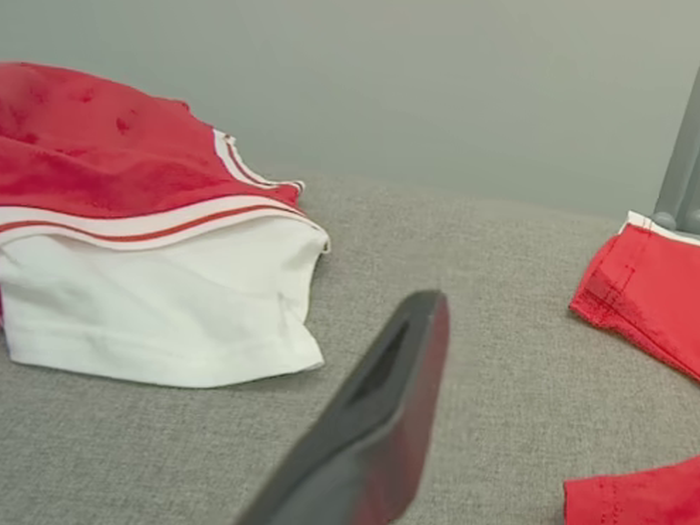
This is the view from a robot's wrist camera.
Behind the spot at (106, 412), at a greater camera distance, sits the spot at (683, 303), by 2.6 inches.
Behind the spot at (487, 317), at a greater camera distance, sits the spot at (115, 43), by 16.7 inches.
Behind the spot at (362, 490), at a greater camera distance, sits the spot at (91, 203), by 10.2 inches.
